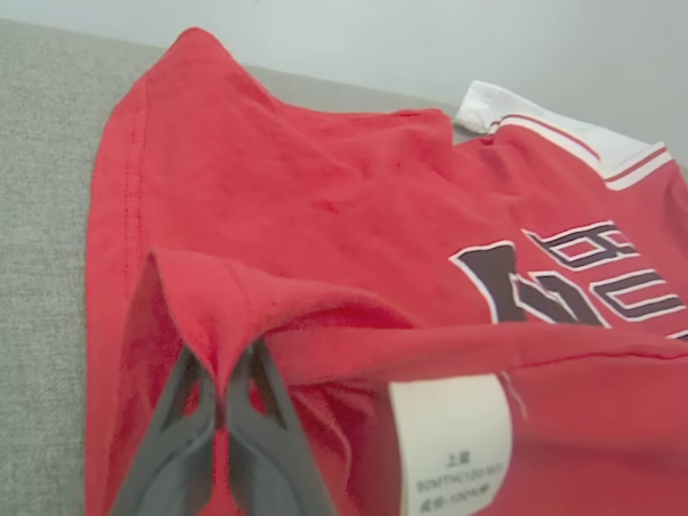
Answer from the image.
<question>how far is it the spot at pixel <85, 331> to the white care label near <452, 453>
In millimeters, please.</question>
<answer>102 millimeters</answer>
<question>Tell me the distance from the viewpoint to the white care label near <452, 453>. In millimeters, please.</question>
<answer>123 millimeters</answer>
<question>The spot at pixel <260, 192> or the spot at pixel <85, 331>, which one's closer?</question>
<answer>The spot at pixel <85, 331></answer>
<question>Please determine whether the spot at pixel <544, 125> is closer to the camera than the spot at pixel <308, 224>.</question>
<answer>No</answer>
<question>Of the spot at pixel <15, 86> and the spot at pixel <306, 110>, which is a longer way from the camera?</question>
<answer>The spot at pixel <306, 110></answer>
